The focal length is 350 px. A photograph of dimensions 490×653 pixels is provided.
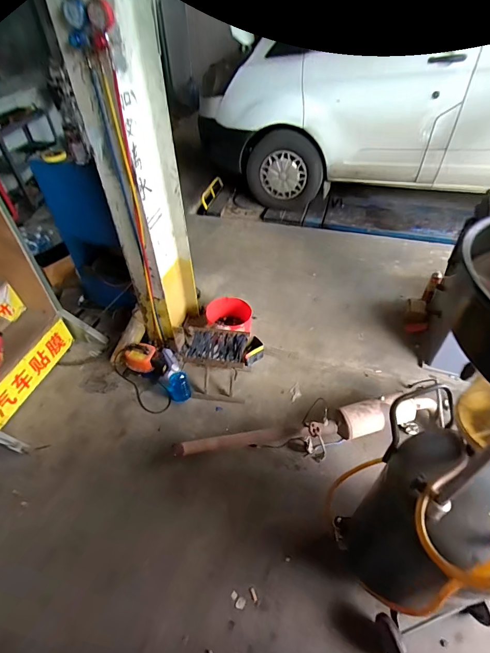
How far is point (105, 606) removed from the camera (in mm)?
1226

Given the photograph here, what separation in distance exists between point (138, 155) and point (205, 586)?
1.762m

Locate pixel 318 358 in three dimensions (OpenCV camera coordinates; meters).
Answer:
(0.452, 0.196, 2.098)

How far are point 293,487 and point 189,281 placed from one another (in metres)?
1.271

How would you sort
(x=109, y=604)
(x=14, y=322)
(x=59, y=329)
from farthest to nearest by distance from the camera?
(x=59, y=329), (x=14, y=322), (x=109, y=604)

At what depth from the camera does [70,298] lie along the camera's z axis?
2433 mm

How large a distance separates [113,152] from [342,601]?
1842 mm

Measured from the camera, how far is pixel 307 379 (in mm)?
1915

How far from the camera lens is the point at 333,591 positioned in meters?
1.223

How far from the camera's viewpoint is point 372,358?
2.029 metres

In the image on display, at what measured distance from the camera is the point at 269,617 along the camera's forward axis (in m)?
1.212

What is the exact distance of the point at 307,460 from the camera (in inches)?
61.69

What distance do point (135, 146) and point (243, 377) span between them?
48.68 inches

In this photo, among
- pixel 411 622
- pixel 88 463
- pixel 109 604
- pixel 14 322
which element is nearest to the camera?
pixel 411 622

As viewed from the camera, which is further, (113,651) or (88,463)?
(88,463)

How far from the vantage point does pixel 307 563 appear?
1294 millimetres

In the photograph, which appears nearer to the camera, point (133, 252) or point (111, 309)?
point (133, 252)

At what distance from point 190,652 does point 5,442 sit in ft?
4.051

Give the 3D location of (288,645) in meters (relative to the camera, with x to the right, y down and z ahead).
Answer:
(0.149, 1.095, 1.155)

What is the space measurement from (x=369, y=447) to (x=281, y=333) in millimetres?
856

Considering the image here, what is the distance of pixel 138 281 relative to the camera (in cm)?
172.8

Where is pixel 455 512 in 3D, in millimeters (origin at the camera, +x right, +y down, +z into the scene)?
(494, 437, 794)

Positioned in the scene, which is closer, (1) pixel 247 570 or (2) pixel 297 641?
(2) pixel 297 641
